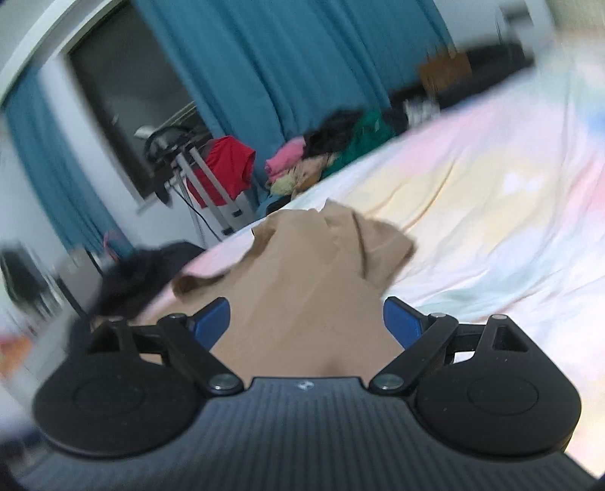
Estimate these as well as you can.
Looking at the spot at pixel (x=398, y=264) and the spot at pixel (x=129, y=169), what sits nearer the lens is the spot at pixel (x=398, y=264).
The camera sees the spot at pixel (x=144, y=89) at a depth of 1.48 meters.
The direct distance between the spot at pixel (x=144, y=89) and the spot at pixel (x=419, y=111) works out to 1.73 meters.
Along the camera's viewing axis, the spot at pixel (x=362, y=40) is 1.36 meters out.
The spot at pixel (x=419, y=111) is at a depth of 1.25 meters.
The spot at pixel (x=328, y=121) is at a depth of 1.41 meters.
